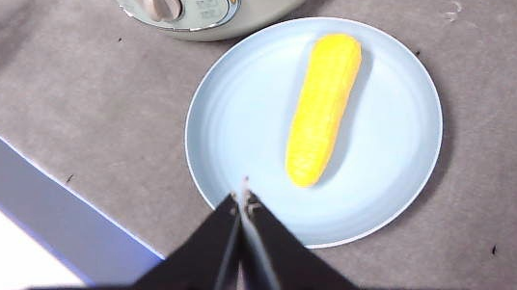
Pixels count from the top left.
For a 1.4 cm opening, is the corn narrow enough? no
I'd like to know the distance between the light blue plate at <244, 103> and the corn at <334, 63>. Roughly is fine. approx. 9 cm
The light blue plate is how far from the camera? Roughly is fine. approx. 38 cm
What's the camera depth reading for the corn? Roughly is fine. approx. 34 cm
